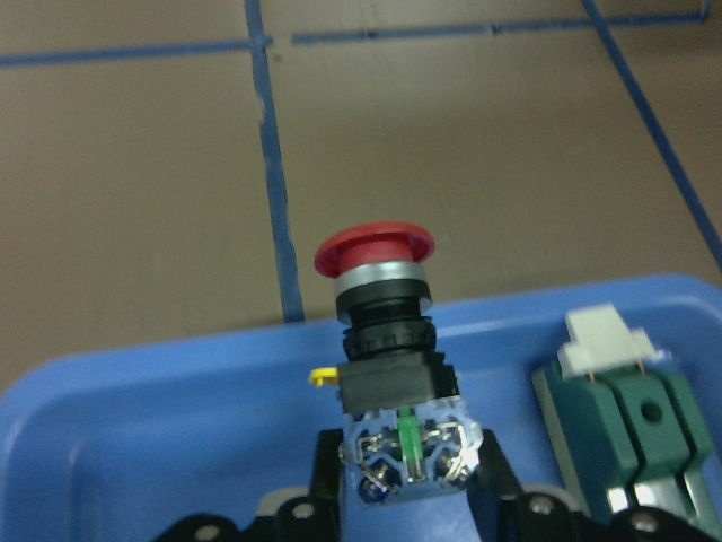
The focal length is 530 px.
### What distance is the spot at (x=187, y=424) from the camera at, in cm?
about 22.9cm

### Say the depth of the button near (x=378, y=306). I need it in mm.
about 158mm

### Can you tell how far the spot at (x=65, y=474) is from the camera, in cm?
about 21.4cm

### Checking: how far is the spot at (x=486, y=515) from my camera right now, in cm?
about 13.5cm

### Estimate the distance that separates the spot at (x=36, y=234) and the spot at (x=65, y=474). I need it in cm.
about 12.5cm

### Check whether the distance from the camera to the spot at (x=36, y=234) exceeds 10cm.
yep

